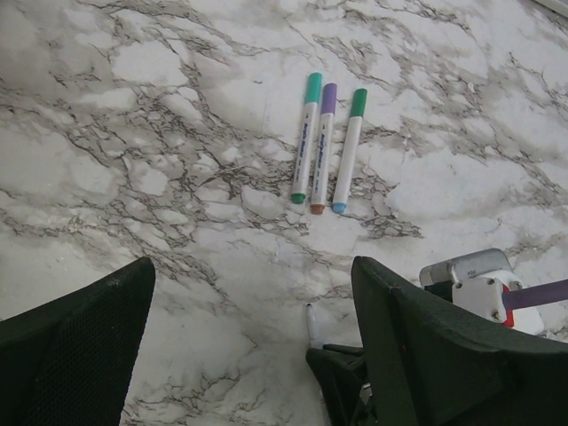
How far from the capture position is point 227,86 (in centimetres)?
33.2

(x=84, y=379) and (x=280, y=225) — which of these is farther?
(x=280, y=225)

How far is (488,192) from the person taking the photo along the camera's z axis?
0.42 meters

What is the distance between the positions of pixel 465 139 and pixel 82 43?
377mm

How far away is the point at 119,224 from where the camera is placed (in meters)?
0.29

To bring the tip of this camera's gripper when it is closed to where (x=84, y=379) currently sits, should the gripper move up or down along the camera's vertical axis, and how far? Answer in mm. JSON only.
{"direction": "down", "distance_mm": 20}

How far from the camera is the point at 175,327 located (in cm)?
28.9

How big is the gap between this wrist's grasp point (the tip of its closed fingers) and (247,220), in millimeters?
174

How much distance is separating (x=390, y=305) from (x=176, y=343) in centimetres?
22.5

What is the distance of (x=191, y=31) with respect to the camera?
32.8cm

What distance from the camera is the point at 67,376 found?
8.2cm

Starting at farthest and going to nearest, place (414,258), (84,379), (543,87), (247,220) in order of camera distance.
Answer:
1. (543,87)
2. (414,258)
3. (247,220)
4. (84,379)

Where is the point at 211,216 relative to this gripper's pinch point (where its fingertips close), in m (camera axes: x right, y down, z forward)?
(-0.047, -0.017, 0.162)

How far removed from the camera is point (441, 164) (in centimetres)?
40.1

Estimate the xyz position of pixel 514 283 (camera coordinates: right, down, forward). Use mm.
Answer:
(107, 33, 181)

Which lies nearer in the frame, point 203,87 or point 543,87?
point 203,87

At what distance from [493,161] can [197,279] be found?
13.41 inches

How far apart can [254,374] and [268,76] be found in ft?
0.84

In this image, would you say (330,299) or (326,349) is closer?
(326,349)

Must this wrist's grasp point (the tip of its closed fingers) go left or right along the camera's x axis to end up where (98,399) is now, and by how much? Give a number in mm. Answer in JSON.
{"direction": "left", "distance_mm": 36}

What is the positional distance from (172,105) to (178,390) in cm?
22.4

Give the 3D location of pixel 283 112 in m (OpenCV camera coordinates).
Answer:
(-0.001, -0.090, 0.346)

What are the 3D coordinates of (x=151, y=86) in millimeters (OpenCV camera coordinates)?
(-108, -103, 309)

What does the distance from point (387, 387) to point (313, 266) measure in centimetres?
22.6

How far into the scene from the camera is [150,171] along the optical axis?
29.9cm

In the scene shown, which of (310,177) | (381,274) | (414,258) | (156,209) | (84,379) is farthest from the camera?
(414,258)

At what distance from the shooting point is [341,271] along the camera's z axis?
34.4 cm
